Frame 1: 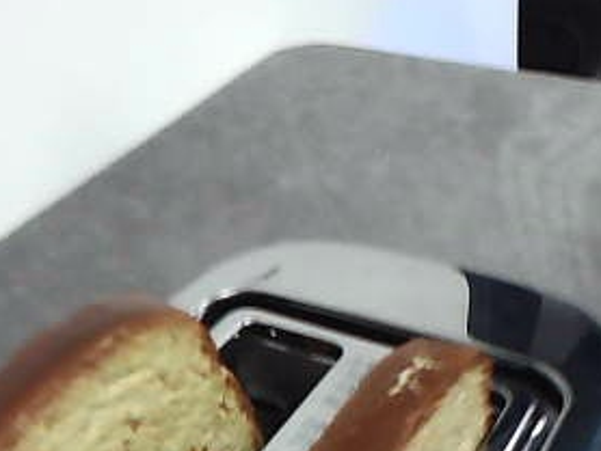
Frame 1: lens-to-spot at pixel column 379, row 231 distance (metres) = 0.688
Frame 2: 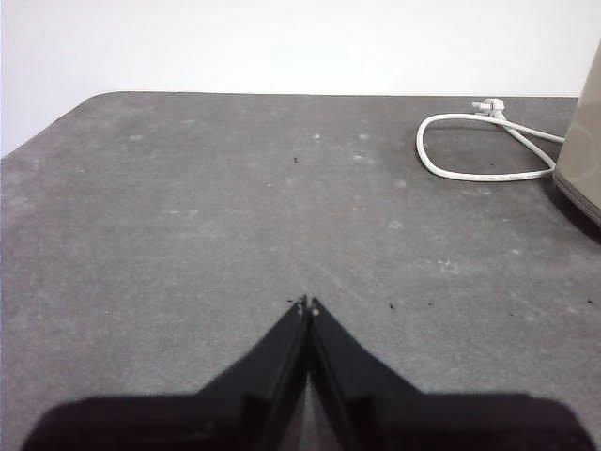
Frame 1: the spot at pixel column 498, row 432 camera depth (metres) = 0.256
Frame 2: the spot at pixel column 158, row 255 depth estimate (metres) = 0.347
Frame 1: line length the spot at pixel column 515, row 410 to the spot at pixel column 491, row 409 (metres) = 0.007
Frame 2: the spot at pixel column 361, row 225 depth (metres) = 0.392
